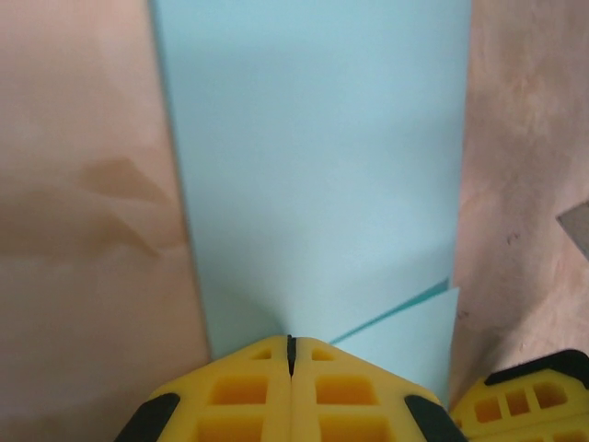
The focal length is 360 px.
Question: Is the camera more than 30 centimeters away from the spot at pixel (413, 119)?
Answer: No

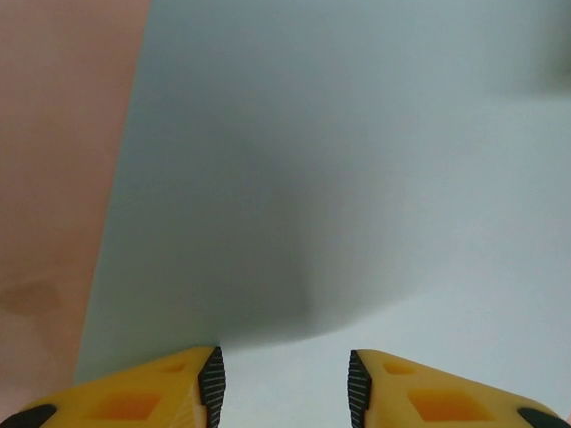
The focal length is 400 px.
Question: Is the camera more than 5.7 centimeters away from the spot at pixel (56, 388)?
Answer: Yes

